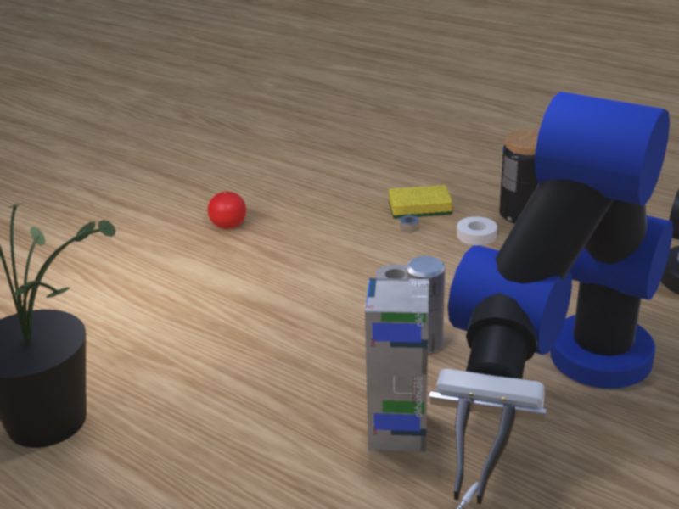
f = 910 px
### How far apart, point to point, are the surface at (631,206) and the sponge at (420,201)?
Roughly 629 mm

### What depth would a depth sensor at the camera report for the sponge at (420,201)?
Roughly 1620 mm

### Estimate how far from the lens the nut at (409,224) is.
Roughly 1569 mm

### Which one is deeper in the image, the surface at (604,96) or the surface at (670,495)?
The surface at (604,96)

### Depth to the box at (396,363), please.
Roughly 1041 mm

